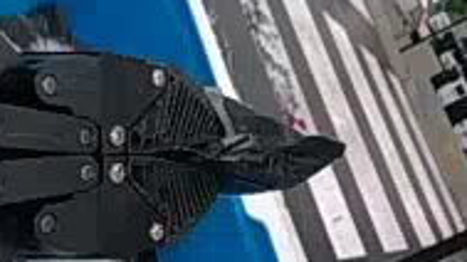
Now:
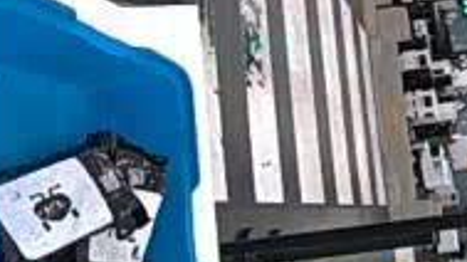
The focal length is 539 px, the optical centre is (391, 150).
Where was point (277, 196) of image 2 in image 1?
[358, 249]
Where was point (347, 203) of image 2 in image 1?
[430, 243]
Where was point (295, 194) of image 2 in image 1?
[375, 243]
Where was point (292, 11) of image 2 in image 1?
[319, 68]
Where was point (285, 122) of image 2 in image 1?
[344, 175]
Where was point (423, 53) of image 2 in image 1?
[459, 83]
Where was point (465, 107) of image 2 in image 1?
out of view
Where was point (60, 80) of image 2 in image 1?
out of view
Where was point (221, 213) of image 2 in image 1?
out of view
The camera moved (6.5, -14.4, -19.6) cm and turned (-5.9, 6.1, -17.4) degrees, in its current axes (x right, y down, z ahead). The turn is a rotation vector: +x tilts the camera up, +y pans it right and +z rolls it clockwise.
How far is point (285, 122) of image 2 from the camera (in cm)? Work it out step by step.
In image 1: (344, 175)
Lens distortion: small
Corrected for the turn = (344, 175) rotated by (5.9, -6.1, 17.4) degrees = (289, 96)
Disparity in y = 96 − 122 = -26 px
Pixels from centre = 96 − 150 = -54 px
Depth = (focal length × move down − pixels from centre × move ahead) ÷ disparity = (539 × (-14.4) − (-54) × (-19.6)) ÷ (-26) = (-7761.6 − 1058.4) ÷ (-26) = -8820 ÷ (-26) = 339.2 cm
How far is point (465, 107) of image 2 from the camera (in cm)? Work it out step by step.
In image 1: out of view, so can't triangulate
Depth by eye ≈ 820.6 cm
